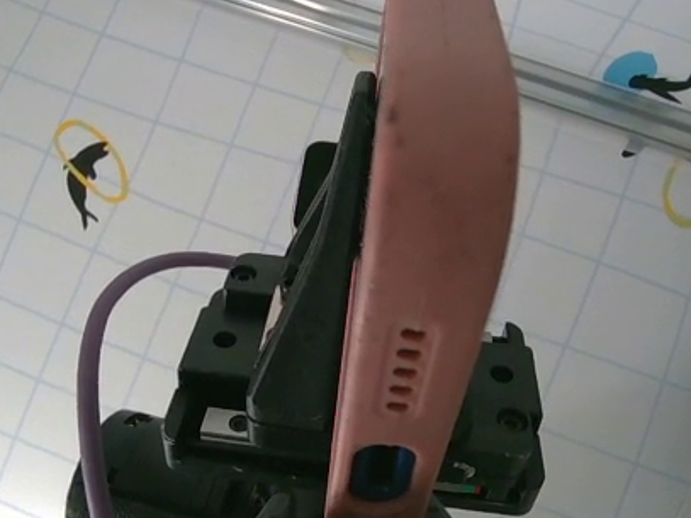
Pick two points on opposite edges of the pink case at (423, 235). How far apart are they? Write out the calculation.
Real size ≈ 1.1 cm
Endpoints: (366, 229), (506, 245)
Size in the image = √((506 - 366)² + (245 - 229)²) = 141 px
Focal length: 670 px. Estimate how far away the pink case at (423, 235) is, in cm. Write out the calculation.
Depth = focal length × real size / size in the image = 670 × 1.1 / 141 = 5.2 cm
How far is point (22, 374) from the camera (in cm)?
70.8
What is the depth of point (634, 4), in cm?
53.1
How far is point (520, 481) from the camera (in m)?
0.171
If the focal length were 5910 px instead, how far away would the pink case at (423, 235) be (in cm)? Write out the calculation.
Depth = focal length × real size / size in the image = 5910 × 1.1 / 141 = 46.1 cm
